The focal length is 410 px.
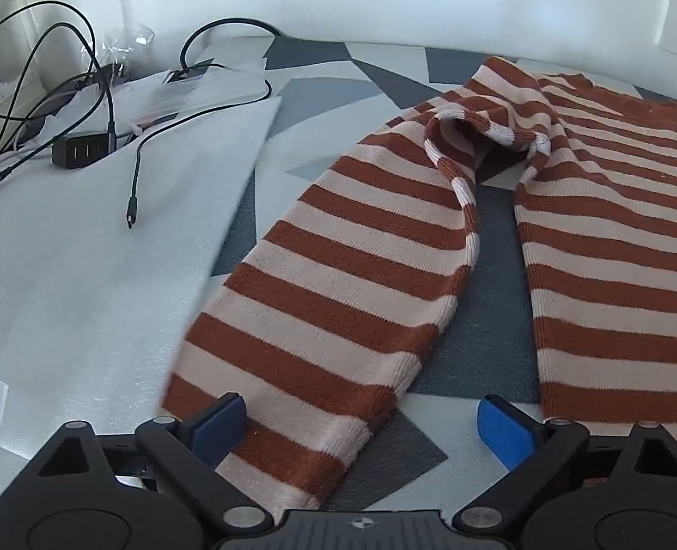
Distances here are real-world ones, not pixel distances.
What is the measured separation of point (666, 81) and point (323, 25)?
1.465 ft

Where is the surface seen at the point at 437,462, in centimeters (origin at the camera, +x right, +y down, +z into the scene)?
(3.7, 7.1, 14.1)

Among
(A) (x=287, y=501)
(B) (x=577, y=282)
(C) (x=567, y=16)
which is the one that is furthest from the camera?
(C) (x=567, y=16)

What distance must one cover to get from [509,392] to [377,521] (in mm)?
119

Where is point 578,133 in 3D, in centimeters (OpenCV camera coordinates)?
(19.1, -11.8, 27.3)

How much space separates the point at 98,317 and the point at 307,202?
13.9 cm

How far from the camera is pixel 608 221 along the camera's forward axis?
0.683 ft

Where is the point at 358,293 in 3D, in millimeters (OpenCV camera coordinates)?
(9, 9, 191)

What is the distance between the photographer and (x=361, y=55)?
0.401 m

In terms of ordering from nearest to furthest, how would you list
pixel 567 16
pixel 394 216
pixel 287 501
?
pixel 287 501 < pixel 394 216 < pixel 567 16

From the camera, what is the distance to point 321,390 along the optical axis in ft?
0.527

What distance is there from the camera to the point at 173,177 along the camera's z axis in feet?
0.928

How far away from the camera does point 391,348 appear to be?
17.0cm

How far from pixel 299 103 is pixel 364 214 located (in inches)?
6.58

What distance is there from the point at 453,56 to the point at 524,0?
4.65 inches

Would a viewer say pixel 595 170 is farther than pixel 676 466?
Yes

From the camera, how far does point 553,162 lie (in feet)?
0.791

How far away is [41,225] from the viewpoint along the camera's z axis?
10.15 inches

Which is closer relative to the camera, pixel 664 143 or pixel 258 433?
pixel 258 433

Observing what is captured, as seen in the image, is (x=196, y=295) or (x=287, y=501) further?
(x=196, y=295)

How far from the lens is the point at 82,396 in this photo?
170mm

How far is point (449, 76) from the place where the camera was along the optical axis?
354 mm

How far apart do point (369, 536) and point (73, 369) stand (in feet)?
0.644
